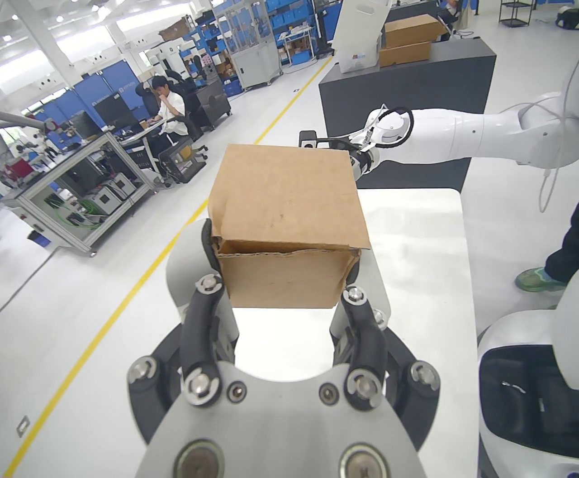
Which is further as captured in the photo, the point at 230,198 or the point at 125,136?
the point at 125,136

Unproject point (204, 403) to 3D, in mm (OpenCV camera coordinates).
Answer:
(-21, 43, 56)

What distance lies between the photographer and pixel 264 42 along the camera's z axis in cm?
520.9

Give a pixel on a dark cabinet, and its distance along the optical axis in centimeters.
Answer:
[407, 91], 94.1 centimeters

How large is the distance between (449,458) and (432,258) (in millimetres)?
404

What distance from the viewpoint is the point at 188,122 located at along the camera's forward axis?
12.946 ft

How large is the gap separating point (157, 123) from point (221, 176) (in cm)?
334.1

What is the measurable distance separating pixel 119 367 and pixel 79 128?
10.629 ft

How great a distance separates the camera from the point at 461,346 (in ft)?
1.329

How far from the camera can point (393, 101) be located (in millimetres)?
993

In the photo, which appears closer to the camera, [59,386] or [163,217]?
[59,386]

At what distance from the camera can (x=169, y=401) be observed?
67 millimetres

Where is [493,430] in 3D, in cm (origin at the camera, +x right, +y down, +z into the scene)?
(63.5, 56.7, 56.3)

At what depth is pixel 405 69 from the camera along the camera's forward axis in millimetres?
893

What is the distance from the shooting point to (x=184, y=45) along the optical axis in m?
3.844

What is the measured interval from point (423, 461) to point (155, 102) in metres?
5.116

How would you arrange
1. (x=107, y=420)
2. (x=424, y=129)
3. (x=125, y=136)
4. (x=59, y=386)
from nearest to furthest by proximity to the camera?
(x=424, y=129), (x=107, y=420), (x=59, y=386), (x=125, y=136)

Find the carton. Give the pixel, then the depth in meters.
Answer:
(290, 212), 0.103 meters

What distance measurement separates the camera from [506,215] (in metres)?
1.277
